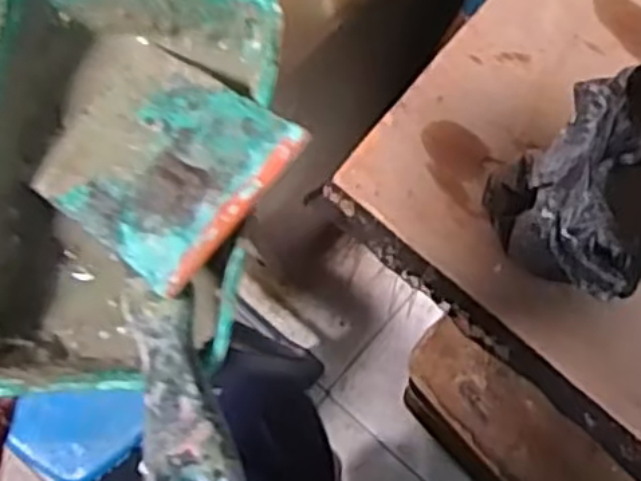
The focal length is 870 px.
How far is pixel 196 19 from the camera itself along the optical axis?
1.240 feet

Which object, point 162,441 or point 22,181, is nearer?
point 162,441

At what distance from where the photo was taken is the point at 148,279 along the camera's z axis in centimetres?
32.3

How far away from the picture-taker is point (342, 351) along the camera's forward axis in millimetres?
1444

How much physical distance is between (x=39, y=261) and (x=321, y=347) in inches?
42.55

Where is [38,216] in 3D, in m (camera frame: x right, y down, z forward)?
(-0.119, -0.010, 0.379)

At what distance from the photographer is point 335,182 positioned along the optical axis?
0.700 m

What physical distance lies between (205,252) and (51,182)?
0.085 m

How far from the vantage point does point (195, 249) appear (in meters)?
0.322

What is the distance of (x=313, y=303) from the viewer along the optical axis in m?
1.453

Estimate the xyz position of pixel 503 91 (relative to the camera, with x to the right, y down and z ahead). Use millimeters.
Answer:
(149, -122, 700)

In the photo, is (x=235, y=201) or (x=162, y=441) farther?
(x=235, y=201)

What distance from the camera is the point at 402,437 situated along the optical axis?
4.549ft

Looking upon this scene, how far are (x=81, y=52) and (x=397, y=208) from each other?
343 mm

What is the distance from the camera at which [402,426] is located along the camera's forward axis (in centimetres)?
138.9

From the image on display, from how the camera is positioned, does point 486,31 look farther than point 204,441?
Yes

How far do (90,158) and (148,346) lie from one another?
0.317 ft

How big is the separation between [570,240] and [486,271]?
0.274m

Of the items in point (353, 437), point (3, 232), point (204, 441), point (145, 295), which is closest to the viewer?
point (204, 441)

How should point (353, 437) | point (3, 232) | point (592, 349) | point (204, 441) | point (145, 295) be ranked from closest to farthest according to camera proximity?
point (204, 441)
point (145, 295)
point (3, 232)
point (592, 349)
point (353, 437)

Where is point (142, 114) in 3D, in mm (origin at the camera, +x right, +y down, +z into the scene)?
(-73, -52, 364)

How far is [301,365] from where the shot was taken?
1427mm

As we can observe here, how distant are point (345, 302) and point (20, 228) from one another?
1100mm
